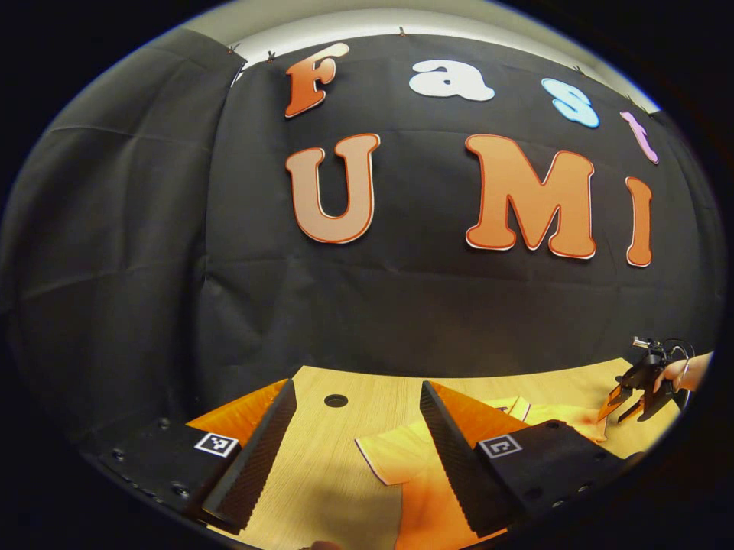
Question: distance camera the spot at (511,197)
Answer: about 17.8in

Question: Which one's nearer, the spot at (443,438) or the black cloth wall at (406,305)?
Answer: the spot at (443,438)

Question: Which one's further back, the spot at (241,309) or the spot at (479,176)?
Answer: the spot at (241,309)

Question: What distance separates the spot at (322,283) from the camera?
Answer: about 25.5in

